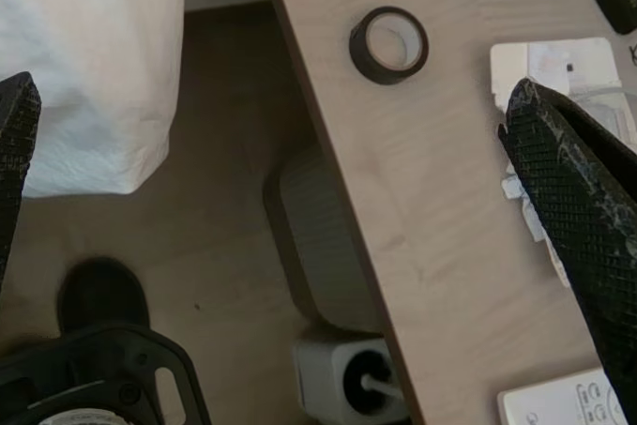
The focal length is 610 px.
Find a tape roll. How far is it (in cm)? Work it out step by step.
Pixel: (390, 44)
Edge pixels: (361, 73), (416, 19)
Apparent span = sqrt((416 - 361)^2 + (73 - 19)^2) = 77 px
Physical span ≈ 5.9 cm
Depth = focal length * physical span / apparent span = 610 * 5.9 / 77 = 46.7 cm
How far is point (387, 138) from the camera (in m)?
0.447
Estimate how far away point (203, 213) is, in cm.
91.8
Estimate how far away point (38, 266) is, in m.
0.849
